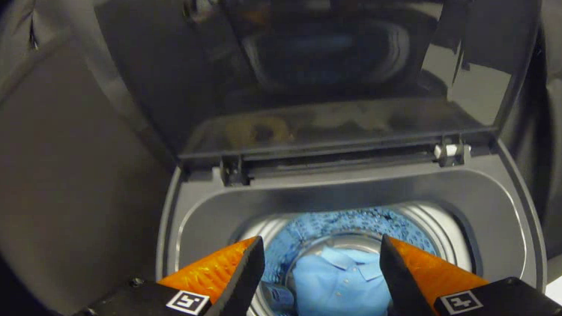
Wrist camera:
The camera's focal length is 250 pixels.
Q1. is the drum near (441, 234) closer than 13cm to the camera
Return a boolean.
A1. false

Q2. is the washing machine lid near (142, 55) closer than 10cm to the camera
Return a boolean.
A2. false

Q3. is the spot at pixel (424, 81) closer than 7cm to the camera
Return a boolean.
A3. false

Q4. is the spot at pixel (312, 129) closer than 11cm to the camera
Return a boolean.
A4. false

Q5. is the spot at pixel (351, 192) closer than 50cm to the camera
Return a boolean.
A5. true

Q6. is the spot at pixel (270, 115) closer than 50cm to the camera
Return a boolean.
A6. true

